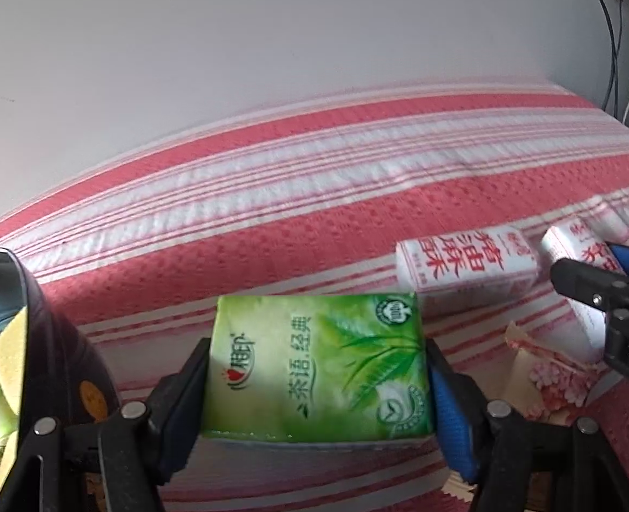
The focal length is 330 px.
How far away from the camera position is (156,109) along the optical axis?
29.0 cm

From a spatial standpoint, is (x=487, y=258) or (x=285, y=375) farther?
(x=487, y=258)

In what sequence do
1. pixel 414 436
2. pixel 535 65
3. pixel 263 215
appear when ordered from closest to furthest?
pixel 414 436
pixel 263 215
pixel 535 65

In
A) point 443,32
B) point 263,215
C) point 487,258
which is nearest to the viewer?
point 487,258

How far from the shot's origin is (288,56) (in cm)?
28.7

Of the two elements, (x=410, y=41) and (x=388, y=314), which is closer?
(x=388, y=314)

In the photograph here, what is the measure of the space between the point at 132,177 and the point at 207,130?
90 millimetres

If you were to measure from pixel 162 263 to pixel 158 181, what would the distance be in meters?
0.107

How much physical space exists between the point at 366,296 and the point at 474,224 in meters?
0.104

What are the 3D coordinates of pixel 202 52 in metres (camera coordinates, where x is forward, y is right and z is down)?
(0.262, -0.108, -0.196)

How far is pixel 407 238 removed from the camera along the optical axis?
170 millimetres

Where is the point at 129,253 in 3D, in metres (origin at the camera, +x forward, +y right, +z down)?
(0.191, -0.120, -0.002)

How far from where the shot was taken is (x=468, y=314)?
13.2 centimetres

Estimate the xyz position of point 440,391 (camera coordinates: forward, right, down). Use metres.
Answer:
(0.085, 0.036, 0.039)

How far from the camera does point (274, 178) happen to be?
0.741ft

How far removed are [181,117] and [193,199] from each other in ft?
0.468

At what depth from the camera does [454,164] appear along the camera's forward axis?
21.4 centimetres

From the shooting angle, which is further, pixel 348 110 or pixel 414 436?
pixel 348 110

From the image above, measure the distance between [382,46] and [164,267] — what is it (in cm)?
30.2

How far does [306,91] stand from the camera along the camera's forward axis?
31.8 cm

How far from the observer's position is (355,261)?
0.536 feet

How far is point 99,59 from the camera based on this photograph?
23.1 centimetres

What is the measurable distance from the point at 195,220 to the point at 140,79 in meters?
0.188
